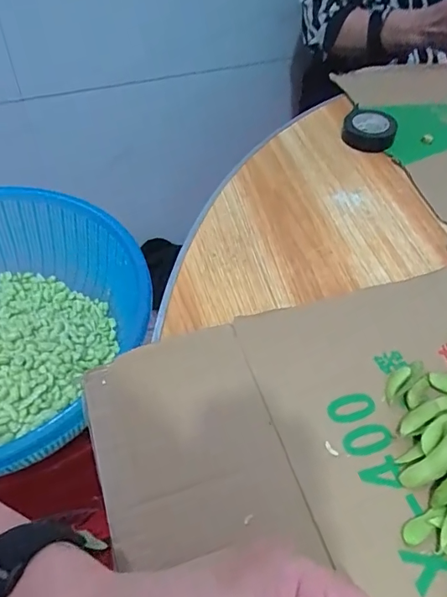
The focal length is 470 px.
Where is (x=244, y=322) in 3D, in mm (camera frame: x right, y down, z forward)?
(17, 19, 375)

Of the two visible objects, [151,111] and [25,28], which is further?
[151,111]

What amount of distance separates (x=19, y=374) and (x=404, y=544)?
1.517 feet

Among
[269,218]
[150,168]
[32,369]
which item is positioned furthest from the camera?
[150,168]

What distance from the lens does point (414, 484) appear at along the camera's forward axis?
29.6 centimetres

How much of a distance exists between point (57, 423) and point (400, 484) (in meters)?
0.310

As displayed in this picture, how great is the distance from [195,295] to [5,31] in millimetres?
535

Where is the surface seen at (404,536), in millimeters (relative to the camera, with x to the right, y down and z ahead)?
(107, 140, 279)

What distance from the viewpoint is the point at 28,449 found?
0.449m

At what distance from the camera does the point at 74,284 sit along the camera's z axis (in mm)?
722

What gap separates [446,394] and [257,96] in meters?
0.980

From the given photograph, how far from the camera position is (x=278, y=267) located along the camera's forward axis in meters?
0.426

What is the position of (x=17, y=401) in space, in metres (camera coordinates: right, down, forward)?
(-0.242, 0.121, 0.560)

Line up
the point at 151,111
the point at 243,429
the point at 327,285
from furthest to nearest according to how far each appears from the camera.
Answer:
the point at 151,111, the point at 327,285, the point at 243,429

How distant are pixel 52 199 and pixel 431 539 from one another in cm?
58.9

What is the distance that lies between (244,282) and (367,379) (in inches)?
5.23

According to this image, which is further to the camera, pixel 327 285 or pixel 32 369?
pixel 32 369

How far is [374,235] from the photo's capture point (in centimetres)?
45.7

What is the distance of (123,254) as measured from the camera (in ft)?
2.128

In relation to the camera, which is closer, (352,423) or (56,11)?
(352,423)

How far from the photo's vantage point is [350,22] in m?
0.790

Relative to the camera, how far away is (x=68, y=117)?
98.1 centimetres

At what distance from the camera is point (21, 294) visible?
698mm
